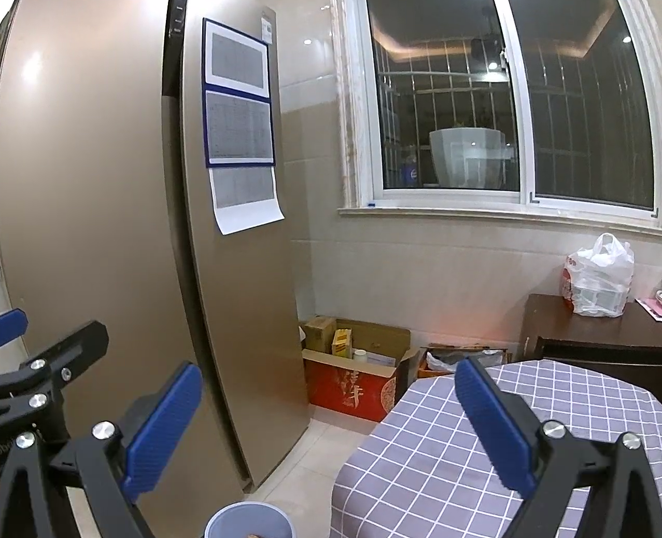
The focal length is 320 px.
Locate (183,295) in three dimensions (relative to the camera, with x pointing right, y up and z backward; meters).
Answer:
(-0.368, -0.065, -0.739)

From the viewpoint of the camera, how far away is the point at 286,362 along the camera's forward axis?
3.795 feet

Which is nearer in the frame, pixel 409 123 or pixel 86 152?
pixel 86 152

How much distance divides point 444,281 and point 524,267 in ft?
1.142

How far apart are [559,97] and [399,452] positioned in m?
1.392

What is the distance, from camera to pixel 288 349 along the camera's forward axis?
3.798 ft

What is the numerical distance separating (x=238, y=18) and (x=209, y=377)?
1086 millimetres

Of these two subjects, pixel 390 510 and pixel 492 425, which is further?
pixel 390 510

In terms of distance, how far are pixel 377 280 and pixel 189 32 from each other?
120.1 centimetres

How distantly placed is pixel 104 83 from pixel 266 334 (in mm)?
862

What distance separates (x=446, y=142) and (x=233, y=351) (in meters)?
1.200

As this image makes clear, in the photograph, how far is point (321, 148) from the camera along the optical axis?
138.6 centimetres

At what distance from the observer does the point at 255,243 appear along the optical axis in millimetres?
947

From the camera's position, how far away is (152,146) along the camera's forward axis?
1.916 ft

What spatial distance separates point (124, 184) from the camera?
53.6cm

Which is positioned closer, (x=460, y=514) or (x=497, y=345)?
(x=460, y=514)

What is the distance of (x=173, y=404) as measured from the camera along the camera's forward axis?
86 millimetres

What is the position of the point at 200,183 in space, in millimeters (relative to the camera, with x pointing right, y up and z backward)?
(-320, 212, -725)

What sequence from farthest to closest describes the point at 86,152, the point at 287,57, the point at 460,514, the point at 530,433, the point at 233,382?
the point at 287,57 → the point at 233,382 → the point at 86,152 → the point at 460,514 → the point at 530,433

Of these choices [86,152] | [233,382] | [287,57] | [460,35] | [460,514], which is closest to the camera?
[460,514]

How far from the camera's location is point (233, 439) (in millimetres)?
913

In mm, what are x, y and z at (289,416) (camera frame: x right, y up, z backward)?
(-166, -593, -1188)

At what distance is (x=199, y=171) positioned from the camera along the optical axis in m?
0.716
